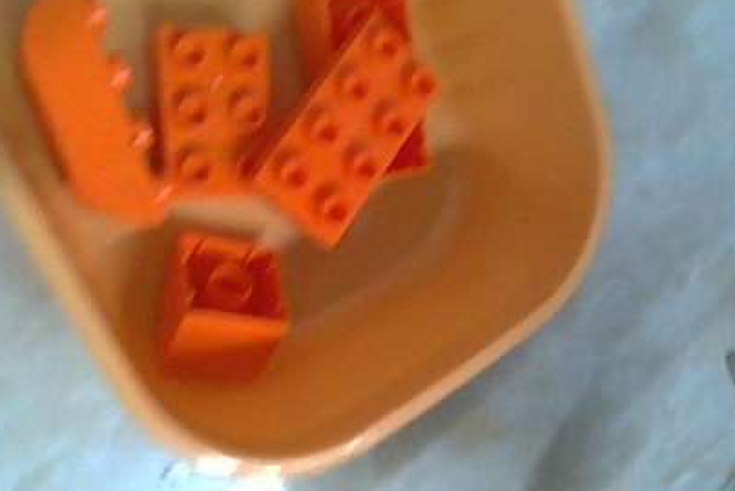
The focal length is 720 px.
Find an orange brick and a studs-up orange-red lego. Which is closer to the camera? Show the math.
Orange brick: at (99, 141), depth ≈ 18.2 cm
Studs-up orange-red lego: at (212, 72), depth ≈ 20.4 cm
Compare the depths: 18.2 < 20.4
Closer to the camera: orange brick
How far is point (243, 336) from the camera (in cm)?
21.1
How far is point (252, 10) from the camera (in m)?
0.23
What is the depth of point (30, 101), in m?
0.19
